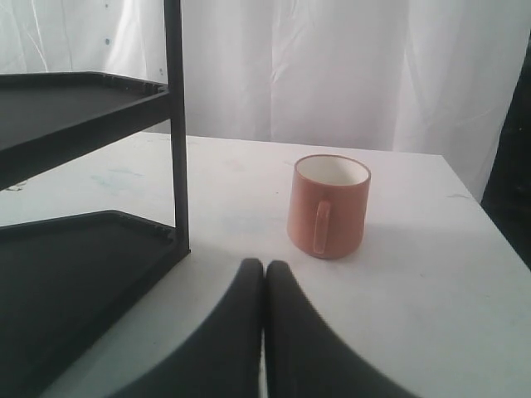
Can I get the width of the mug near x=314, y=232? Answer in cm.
I'd say 8.0 centimetres.
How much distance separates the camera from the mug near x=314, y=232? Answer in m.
Roughly 0.424 metres from the viewpoint.
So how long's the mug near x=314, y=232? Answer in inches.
About 4.6 inches.
